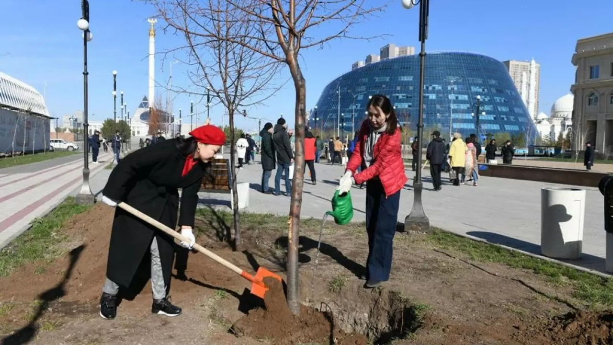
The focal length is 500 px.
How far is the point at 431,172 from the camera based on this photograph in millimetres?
15047

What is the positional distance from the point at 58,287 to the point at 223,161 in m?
5.52

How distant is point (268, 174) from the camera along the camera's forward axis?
12641 mm

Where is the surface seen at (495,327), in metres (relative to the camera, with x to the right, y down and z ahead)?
(1.41, 1.15, 3.71)

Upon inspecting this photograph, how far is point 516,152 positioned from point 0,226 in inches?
2356

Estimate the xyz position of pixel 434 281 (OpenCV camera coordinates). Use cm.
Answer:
(127, 108, 491)

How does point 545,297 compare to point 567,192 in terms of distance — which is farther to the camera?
point 567,192

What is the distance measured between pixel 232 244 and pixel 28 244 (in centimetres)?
272

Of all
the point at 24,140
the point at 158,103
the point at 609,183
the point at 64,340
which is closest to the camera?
the point at 64,340

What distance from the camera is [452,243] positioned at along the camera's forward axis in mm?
6758

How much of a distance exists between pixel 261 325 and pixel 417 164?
485cm

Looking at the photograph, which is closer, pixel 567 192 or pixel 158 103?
pixel 567 192

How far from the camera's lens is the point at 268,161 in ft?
39.6

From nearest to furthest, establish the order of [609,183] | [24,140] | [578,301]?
[578,301] < [609,183] < [24,140]

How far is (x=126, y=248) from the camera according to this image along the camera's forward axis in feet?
12.9

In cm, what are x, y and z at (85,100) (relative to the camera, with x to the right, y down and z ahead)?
(-479, -155, 1077)

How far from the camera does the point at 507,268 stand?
552cm

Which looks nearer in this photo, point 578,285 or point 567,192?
point 578,285

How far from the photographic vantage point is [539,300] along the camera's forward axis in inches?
172

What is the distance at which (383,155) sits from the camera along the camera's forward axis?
4562mm

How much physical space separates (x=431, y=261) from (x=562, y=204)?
174 cm

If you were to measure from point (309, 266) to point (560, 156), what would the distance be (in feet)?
188

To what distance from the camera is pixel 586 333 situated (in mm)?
3340
